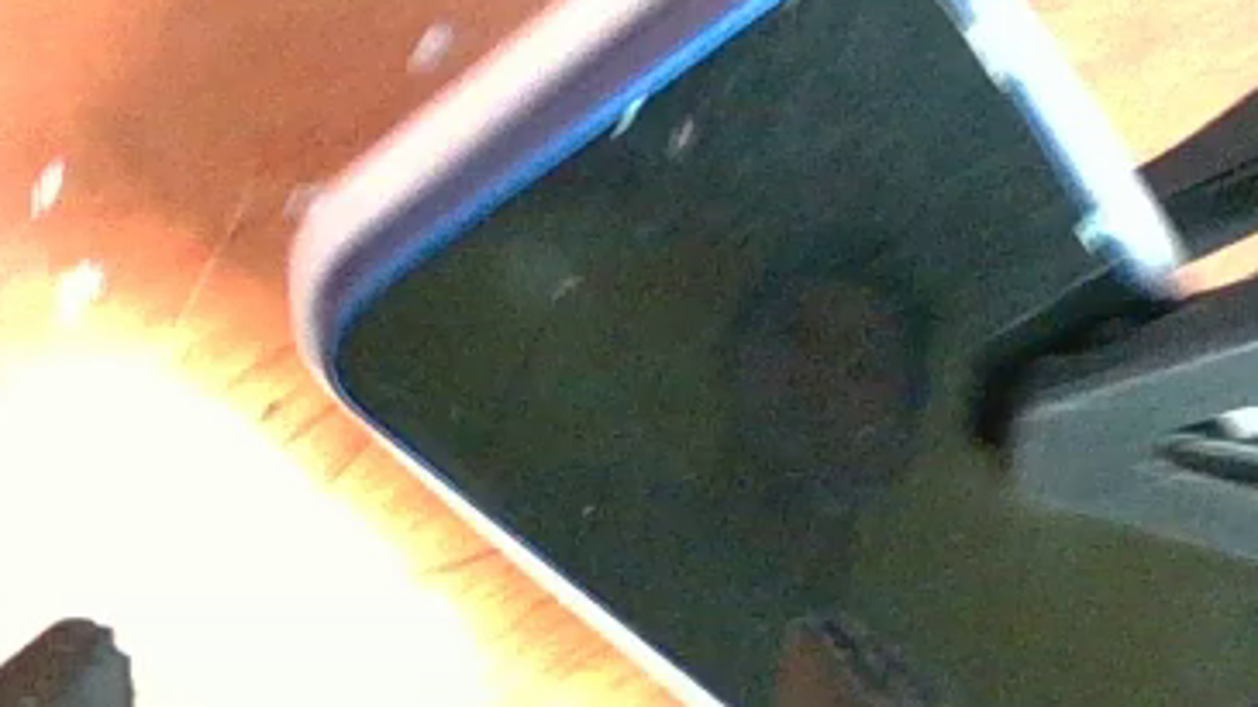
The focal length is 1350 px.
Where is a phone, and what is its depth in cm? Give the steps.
Pixel: (680, 291)
Edge pixels: (590, 617), (1136, 173)
Apparent size = sqrt((1136 - 590)**2 + (617 - 173)**2) = 704 px
Real size ~ 7.3 cm
Distance from the camera = focal length * real size / apparent size = 1350 * 7.3 / 704 = 14.0 cm
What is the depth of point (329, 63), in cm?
15.8
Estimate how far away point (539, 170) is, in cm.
11.8
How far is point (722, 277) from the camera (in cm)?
12.7
